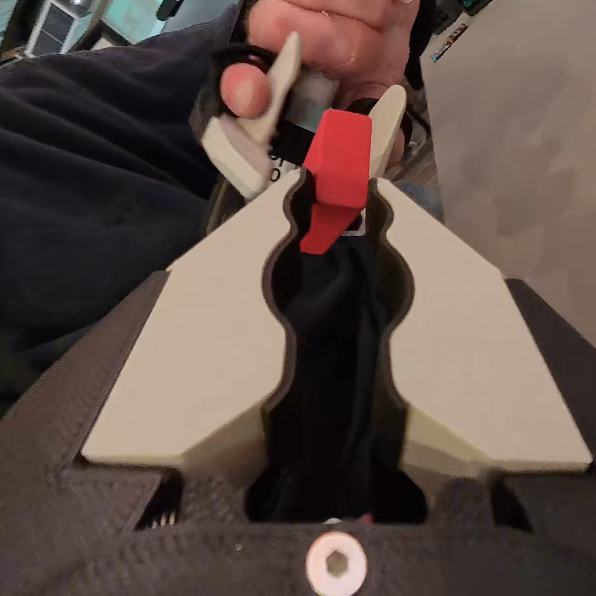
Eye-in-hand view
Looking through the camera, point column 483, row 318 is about 3.3 in away.
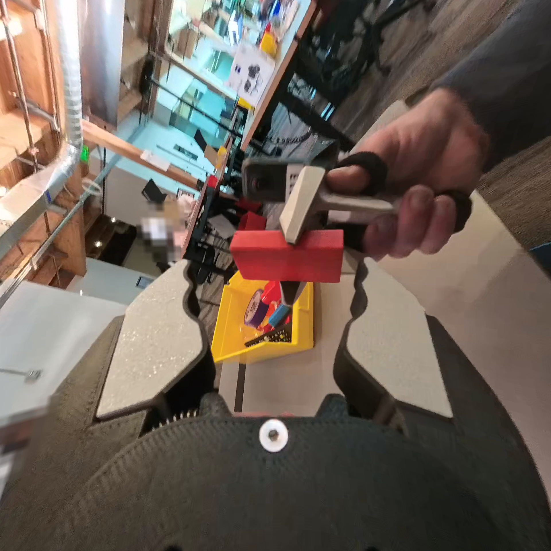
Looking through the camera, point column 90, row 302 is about 165.0 in away.
